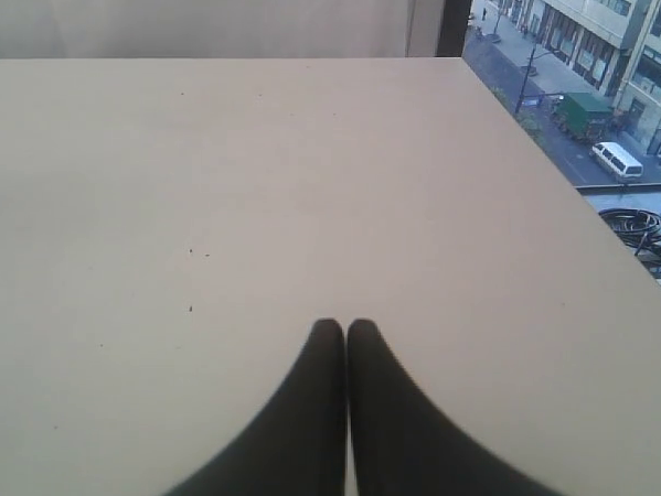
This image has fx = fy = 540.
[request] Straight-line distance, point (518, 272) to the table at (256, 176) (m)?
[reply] 0.240m
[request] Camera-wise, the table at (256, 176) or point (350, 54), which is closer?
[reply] The table at (256, 176)
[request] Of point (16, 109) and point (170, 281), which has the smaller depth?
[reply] Point (170, 281)
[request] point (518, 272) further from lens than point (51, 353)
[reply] Yes
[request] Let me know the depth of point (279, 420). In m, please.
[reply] 0.080m
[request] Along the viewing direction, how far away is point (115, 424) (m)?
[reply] 0.293m
